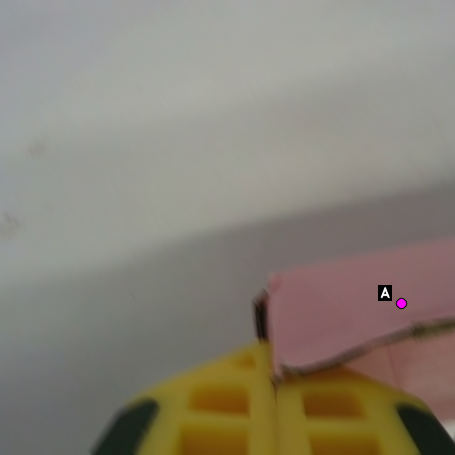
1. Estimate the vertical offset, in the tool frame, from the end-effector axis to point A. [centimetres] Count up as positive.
1.9
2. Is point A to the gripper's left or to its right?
right
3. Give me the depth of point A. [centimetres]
8.4
